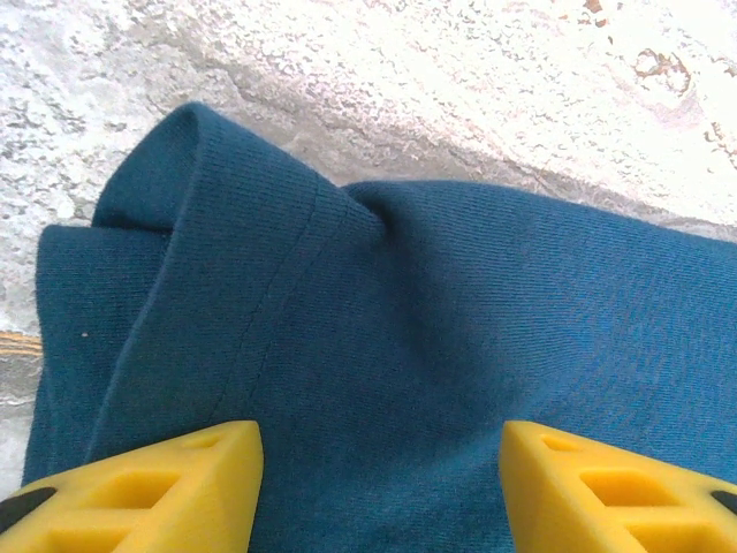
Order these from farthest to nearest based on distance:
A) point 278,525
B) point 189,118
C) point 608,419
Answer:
point 608,419 → point 278,525 → point 189,118

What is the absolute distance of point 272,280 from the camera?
8.0 centimetres

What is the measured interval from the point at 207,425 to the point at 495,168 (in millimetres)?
88

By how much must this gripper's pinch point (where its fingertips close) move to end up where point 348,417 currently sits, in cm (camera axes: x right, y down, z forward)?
(-0.7, -0.5, 0.4)

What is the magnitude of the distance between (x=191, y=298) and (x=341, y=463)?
0.049m

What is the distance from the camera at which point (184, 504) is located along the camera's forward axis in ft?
0.202

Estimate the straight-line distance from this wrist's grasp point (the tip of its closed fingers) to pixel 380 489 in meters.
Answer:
0.014

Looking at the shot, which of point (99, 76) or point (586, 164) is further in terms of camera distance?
point (586, 164)

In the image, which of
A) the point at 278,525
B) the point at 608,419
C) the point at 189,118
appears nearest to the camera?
the point at 189,118

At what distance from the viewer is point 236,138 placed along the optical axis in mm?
69

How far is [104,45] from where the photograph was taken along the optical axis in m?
0.087

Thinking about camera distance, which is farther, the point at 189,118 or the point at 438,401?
the point at 438,401

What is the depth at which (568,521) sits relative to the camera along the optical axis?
0.205 ft

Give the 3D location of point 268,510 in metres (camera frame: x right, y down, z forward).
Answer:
(-0.022, 0.049, 0.094)

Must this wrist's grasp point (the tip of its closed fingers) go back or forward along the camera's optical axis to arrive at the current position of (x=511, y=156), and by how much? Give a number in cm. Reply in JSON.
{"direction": "forward", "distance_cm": 2.3}

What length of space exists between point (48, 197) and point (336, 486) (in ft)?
0.269

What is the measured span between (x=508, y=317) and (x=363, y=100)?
0.059m

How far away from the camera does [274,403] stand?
0.091m

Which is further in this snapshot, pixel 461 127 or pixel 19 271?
pixel 461 127

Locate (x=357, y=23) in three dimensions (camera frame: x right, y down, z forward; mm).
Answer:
(-4, -58, 103)

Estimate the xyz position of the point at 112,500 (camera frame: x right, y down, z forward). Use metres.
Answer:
(-0.040, 0.034, 0.068)

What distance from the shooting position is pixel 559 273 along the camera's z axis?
10.4 cm

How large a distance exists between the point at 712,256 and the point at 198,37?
139 millimetres

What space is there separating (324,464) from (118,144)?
0.255 feet

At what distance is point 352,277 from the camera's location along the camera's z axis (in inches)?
3.61

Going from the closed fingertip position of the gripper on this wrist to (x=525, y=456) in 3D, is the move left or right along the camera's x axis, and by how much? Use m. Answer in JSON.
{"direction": "right", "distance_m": 0.026}

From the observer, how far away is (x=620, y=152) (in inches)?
4.96
